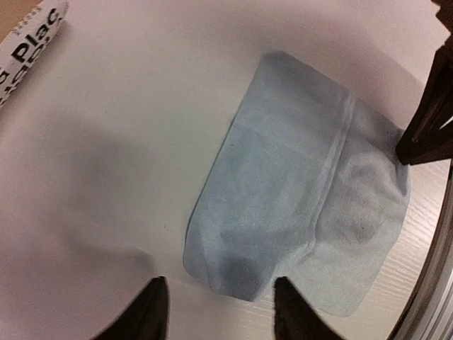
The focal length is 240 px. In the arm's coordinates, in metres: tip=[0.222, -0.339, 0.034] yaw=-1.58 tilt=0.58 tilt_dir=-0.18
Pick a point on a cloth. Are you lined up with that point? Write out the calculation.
Cloth: at (304, 198)
Where the gripper would land: (213, 271)
Offset right in the image ≈ 0.051 m
Offset up in the image ≈ 0.038 m
Image right, in the arm's axes = (cos(yaw), sin(yaw)) = (cos(-1.58), sin(-1.58)) = (-0.009, -1.000)
Image up, in the arm's axes = (-sin(yaw), cos(yaw)) = (1.000, -0.009)
Move = offset right · image right + offset up · image up = 0.051 · (-0.009, -1.000) + 0.038 · (1.000, -0.009) = (0.038, -0.051) m
New position = tip + move = (0.222, -0.339) + (0.038, -0.051) = (0.260, -0.390) m
Length of the move = √(0.038² + (-0.051)²) = 0.064 m
Lined up (within 0.02 m)? 0.064 ≥ 0.02, so no
